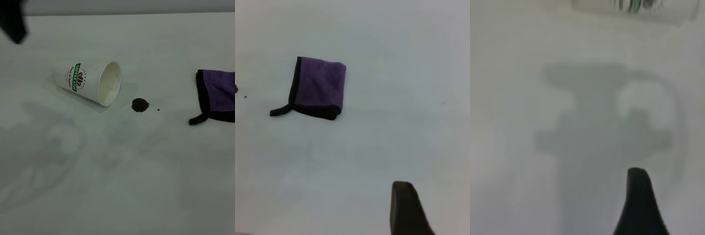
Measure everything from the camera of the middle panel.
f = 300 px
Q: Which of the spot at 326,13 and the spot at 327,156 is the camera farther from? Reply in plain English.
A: Depth comparison of the spot at 326,13 and the spot at 327,156: the farther is the spot at 326,13.
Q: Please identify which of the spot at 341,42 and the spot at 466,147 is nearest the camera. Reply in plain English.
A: Of the spot at 466,147 and the spot at 341,42, the one nearer the lens is the spot at 466,147.
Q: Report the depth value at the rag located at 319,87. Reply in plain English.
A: The camera sees the rag located at 319,87 at a depth of 57.2 centimeters.
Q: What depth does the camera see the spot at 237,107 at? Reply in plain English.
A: In camera coordinates, the spot at 237,107 has a depth of 55.1 centimeters.
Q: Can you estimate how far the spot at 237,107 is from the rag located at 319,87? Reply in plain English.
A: The vector from the rag located at 319,87 to the spot at 237,107 has a length of 15.6 centimeters.
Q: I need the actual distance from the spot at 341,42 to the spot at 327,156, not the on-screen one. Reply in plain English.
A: The spot at 341,42 and the spot at 327,156 are 25.9 centimeters apart.
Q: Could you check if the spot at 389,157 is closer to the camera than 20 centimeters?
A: no
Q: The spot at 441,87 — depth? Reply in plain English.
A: The estimated depth of the spot at 441,87 from the camera is 58.4 centimeters.
